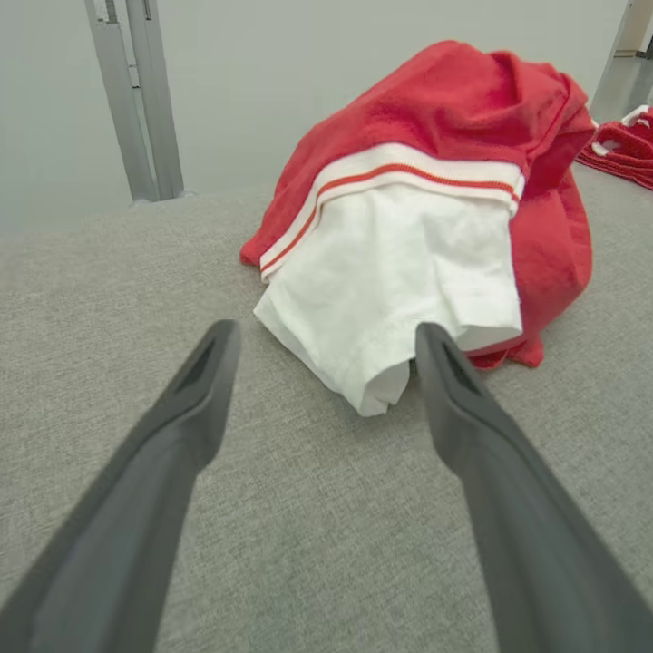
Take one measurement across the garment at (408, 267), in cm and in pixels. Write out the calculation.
Physical size ~ 15.1 cm
Edges: (333, 391), (535, 63)
Size in the image = sqrt((535 - 333)**2 + (391 - 63)**2) = 385 px
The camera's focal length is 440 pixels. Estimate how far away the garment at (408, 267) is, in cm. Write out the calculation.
Depth = focal length * physical size / size in the image = 440 * 15.1 / 385 = 17.3 cm
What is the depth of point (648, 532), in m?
0.164
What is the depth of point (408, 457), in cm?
17.9
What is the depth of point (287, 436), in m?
0.183
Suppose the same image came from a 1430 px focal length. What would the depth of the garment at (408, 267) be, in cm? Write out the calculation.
Depth = focal length * physical size / size in the image = 1430 * 15.1 / 385 = 56.1 cm
